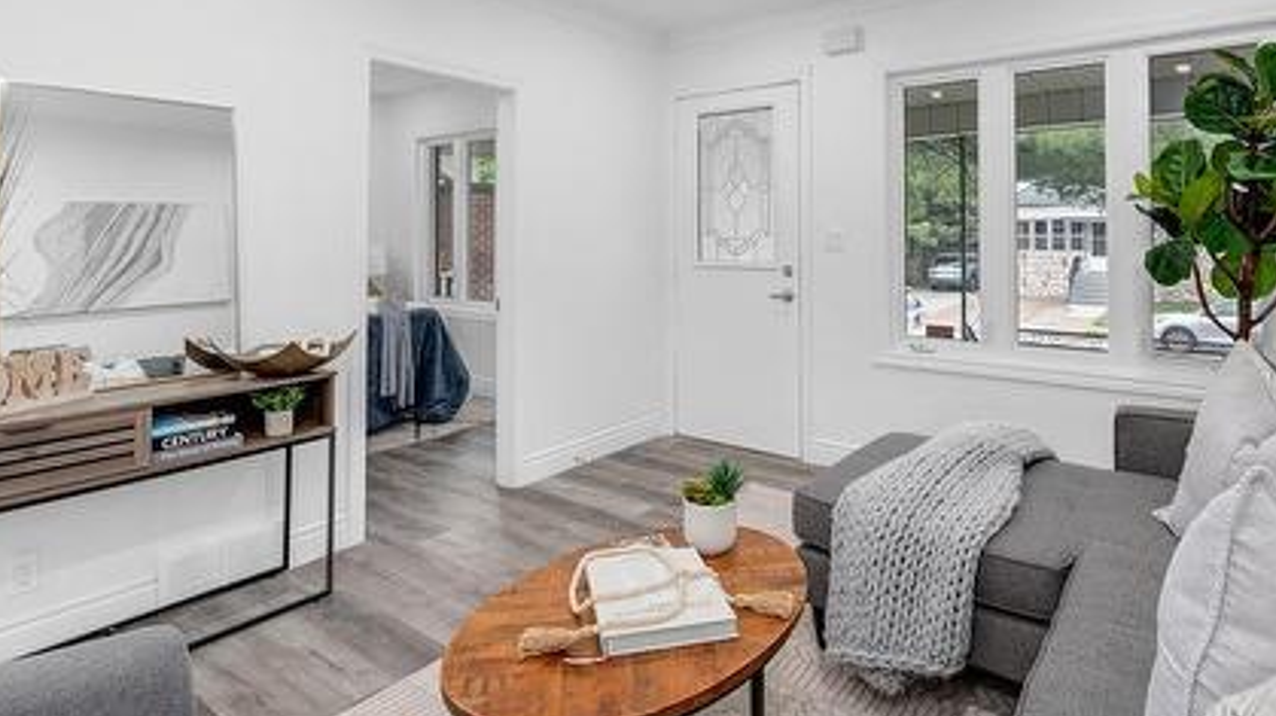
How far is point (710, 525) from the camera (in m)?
1.87
